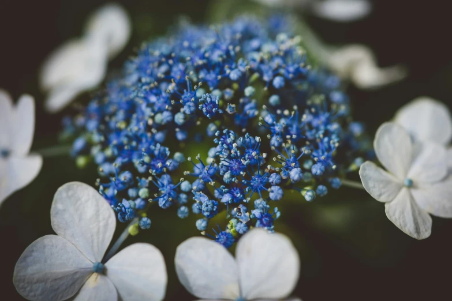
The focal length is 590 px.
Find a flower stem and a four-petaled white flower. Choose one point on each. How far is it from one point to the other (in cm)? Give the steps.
Flower stem: pixel (119, 240), depth ≈ 13.0 cm
Four-petaled white flower: pixel (86, 256), depth ≈ 12.6 cm
Gap in the image plane ≈ 0.7 cm
Depth gap = 13.0 − 12.6 = 0.4 cm
Total distance = √(gap in the image plane² + depth gap²) = √(0.7² + 0.4²) = 0.8 cm
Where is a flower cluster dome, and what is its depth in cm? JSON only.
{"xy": [219, 127], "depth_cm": 13.6}
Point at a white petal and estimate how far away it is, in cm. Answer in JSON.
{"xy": [83, 218], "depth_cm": 12.6}
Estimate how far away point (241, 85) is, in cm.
14.0
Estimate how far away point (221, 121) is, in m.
0.136
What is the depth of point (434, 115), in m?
0.155
